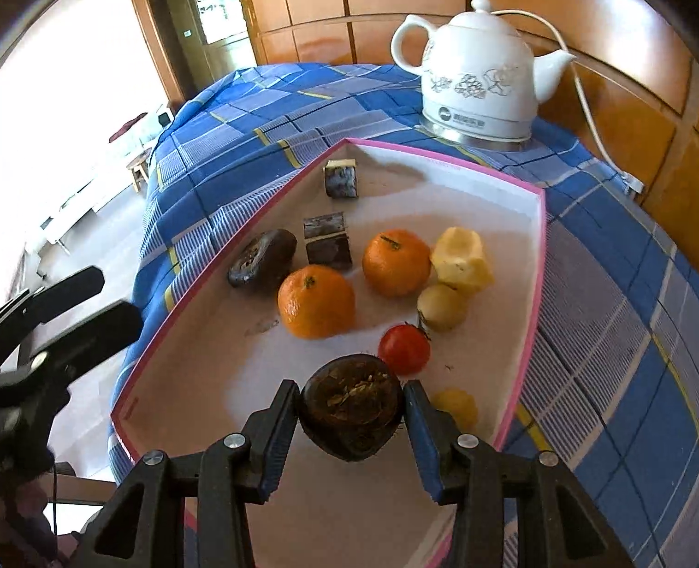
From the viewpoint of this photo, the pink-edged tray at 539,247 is 15.2 centimetres away.
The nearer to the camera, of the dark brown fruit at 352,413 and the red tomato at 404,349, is the dark brown fruit.
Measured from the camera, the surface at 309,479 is 11.7 centimetres away.
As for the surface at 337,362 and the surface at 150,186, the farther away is the surface at 150,186.
